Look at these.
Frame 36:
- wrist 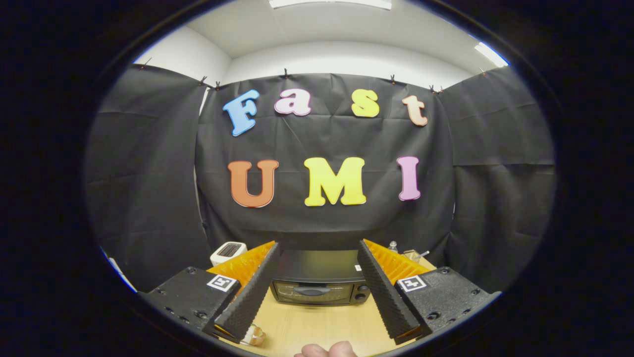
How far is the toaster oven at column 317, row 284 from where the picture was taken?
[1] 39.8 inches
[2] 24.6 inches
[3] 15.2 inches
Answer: 3
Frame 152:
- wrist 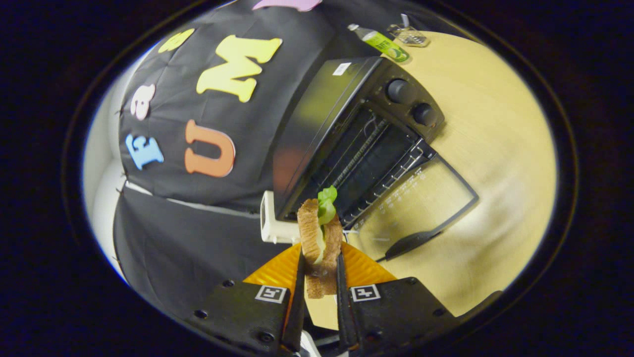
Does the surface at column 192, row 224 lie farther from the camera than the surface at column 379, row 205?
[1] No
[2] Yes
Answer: 2
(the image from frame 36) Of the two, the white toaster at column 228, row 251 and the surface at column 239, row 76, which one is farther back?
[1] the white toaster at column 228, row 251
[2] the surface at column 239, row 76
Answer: 2
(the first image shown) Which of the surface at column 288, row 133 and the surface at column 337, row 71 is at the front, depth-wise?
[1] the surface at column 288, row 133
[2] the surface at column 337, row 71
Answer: 1
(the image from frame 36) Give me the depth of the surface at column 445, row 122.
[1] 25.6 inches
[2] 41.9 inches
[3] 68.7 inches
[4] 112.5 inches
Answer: 2
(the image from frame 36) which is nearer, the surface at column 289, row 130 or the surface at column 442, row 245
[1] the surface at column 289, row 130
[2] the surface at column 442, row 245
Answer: 1
